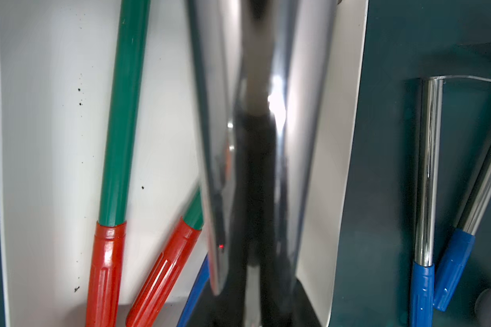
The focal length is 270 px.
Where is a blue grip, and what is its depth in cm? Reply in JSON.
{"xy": [458, 251], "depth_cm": 36.9}
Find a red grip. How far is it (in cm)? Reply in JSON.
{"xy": [108, 236], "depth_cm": 23.0}
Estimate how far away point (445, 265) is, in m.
0.373
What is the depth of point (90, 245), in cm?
24.8
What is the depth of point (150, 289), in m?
0.257
